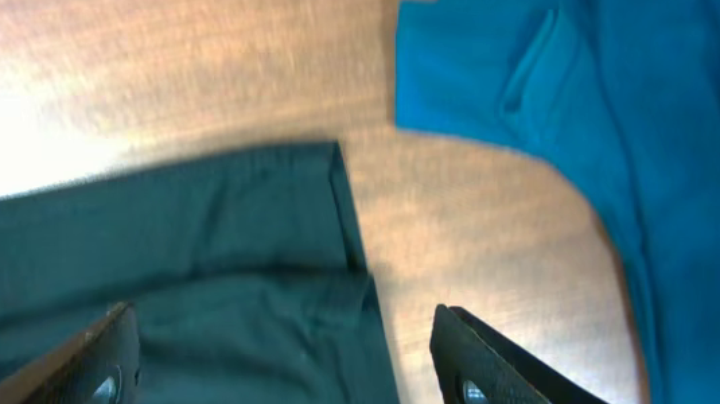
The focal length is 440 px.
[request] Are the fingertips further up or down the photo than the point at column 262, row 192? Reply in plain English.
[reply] In the photo, the fingertips appear further down.
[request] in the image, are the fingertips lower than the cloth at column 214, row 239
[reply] Yes.
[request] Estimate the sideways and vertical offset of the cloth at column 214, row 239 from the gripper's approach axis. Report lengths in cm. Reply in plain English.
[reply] Move the gripper 4.9 cm left and 7.5 cm down.
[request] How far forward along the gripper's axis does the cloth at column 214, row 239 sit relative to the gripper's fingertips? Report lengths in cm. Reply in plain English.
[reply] 14.3 cm more.
